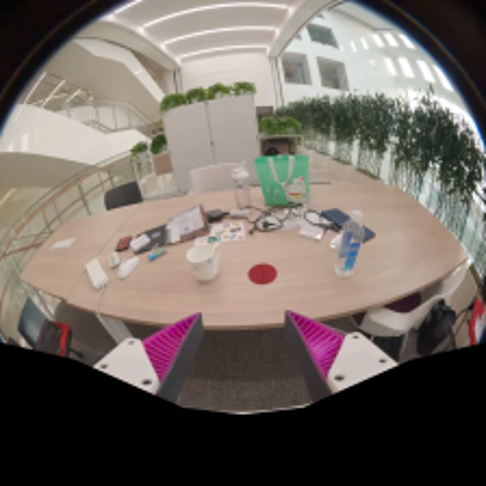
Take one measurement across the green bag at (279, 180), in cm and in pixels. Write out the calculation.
Real span ≈ 23.0 cm
Edges: (260, 182), (306, 178)
Apparent span = √((306 - 260)² + (182 - 178)²) = 46 px
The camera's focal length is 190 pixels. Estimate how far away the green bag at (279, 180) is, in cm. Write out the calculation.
Depth = focal length · real span / apparent span = 190 · 23.0 / 46 = 95.0 cm
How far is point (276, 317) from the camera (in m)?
0.450
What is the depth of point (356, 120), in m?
2.221
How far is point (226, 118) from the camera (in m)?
2.566
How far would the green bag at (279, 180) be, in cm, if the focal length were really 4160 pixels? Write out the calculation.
Depth = focal length · real span / apparent span = 4160 · 23.0 / 46 = 2080.0 cm
